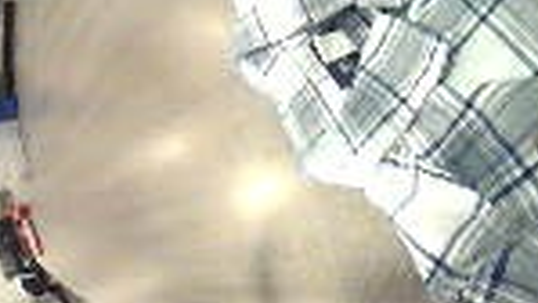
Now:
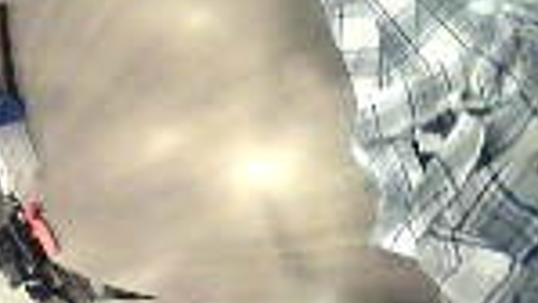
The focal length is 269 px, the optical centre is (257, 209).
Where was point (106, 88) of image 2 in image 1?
[83, 99]
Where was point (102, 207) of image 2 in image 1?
[77, 219]
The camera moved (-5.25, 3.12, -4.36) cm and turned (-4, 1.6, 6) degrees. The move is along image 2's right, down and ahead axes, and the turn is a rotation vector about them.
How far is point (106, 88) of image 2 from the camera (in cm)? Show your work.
Same point in image 1: (83, 99)
Lens distortion: too large to triangulate
Estimated depth ≈ 38.1 cm
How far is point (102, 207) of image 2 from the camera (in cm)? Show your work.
Same point in image 1: (77, 219)
Lens distortion: too large to triangulate
Estimated depth ≈ 52.9 cm
